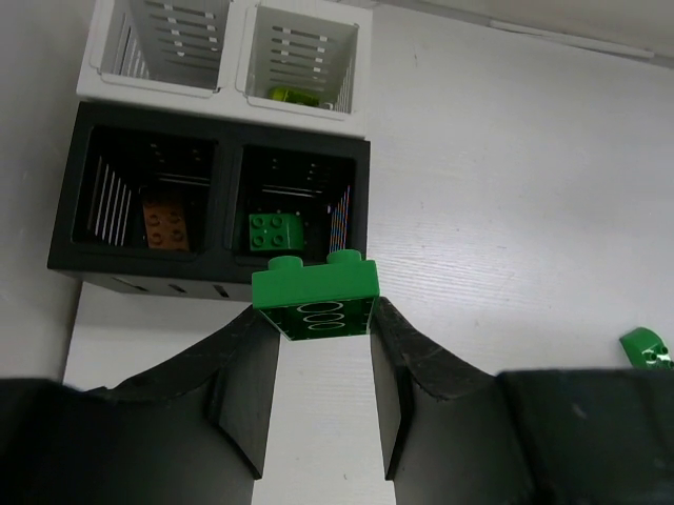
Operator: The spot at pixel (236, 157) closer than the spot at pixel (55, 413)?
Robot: no
